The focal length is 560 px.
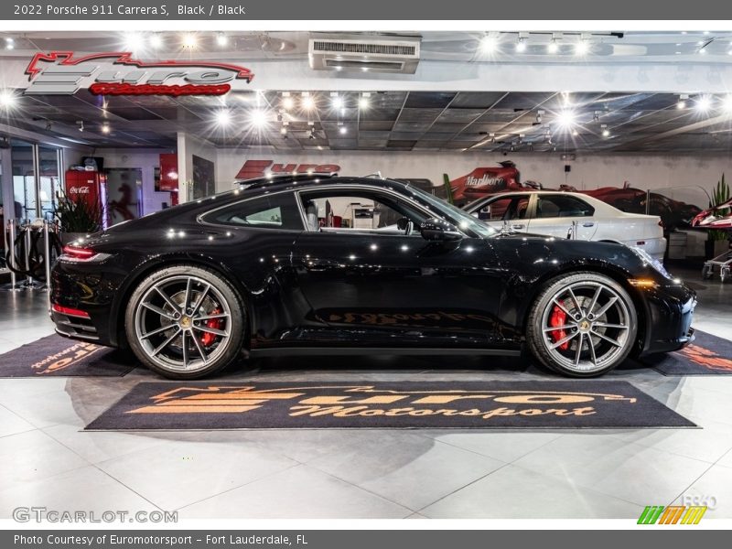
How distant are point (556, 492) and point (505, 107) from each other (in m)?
7.90

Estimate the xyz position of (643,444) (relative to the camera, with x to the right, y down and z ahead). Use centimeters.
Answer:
(118, 72, 237)

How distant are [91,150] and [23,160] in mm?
2305

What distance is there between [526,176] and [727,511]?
46.0 feet

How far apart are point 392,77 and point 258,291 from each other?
5335mm

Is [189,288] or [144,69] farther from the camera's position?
[144,69]

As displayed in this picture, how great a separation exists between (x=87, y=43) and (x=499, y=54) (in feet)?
17.3

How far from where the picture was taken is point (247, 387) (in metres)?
3.16

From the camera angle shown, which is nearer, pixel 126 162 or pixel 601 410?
pixel 601 410

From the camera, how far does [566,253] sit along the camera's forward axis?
3.29 meters

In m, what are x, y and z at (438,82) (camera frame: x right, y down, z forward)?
(1.00, -2.62, 7.65)

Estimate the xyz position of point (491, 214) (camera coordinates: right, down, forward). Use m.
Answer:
(1.91, -0.91, 8.49)

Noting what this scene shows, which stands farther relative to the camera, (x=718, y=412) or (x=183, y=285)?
(x=183, y=285)

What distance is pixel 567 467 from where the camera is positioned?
2148mm

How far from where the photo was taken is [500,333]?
327 centimetres

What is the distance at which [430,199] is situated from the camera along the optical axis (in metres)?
3.45

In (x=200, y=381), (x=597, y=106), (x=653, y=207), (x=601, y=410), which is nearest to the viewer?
(x=601, y=410)

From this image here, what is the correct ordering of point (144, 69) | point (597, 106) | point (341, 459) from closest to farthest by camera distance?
point (341, 459), point (144, 69), point (597, 106)

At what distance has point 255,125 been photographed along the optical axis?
35.4 feet

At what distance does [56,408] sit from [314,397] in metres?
1.29

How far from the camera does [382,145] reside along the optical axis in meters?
13.6

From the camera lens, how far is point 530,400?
2.93 m

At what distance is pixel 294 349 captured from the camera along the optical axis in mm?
3242
